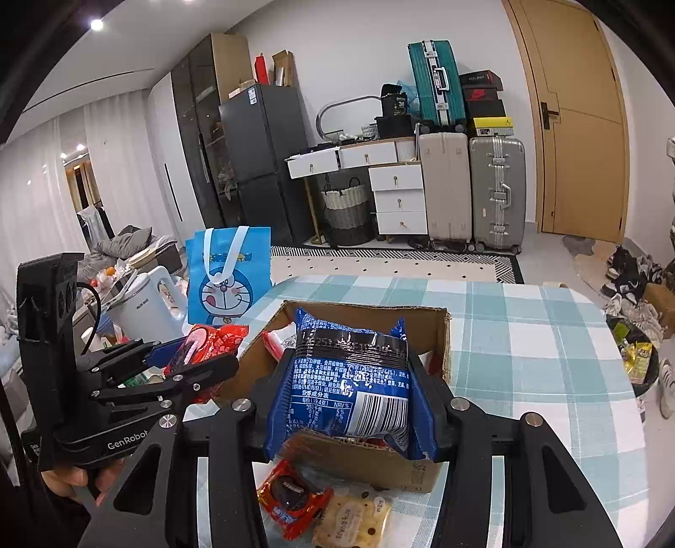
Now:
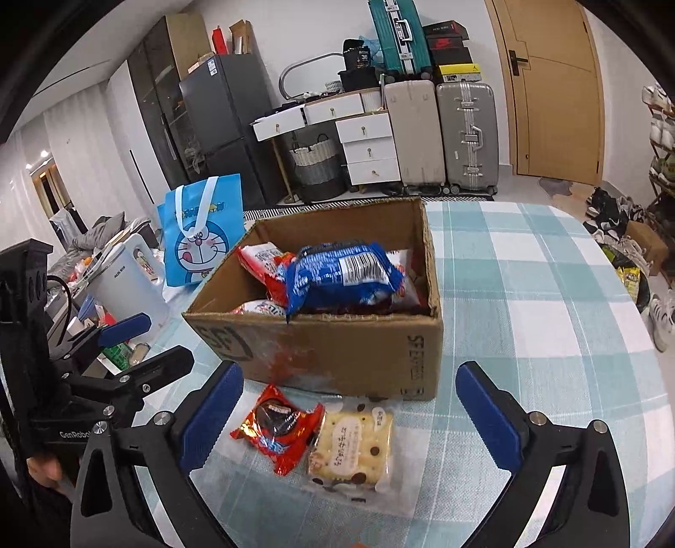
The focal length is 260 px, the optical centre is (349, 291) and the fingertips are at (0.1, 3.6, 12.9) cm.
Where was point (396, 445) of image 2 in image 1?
[390, 527]
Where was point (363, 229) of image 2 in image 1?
[387, 327]
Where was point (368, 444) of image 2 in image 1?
[367, 525]
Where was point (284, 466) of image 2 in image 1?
[292, 533]
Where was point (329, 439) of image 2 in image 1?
[333, 517]
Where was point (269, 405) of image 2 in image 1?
[284, 482]
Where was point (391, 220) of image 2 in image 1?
[414, 324]
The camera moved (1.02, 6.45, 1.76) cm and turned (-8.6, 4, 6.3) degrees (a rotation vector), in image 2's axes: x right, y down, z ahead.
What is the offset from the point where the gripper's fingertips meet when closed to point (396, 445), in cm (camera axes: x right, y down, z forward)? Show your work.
Match in image 1: (390, 527)
Lens distortion: too large to triangulate
Depth ≈ 18.5 cm
Right of the camera ≈ 3.8 cm
Down from the camera ≈ 12.7 cm
From the fingertips = (right, down, depth) - fingertips = (3.8, 12.7, 18.5) - (0.1, 3.6, 12.9) = (3.7, 9.1, 5.6) cm
Would the fingertips close on that exact spot? no
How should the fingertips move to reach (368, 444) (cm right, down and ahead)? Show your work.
Match in image 1: (367, 525)
Lens distortion: too large to triangulate
Depth ≈ 17.7 cm
Right of the camera ≈ 1.5 cm
Down from the camera ≈ 11.9 cm
From the fingertips = (right, down, depth) - fingertips = (1.5, 11.9, 17.7) - (0.1, 3.6, 12.9) = (1.4, 8.3, 4.8) cm
Would the fingertips close on that exact spot? no
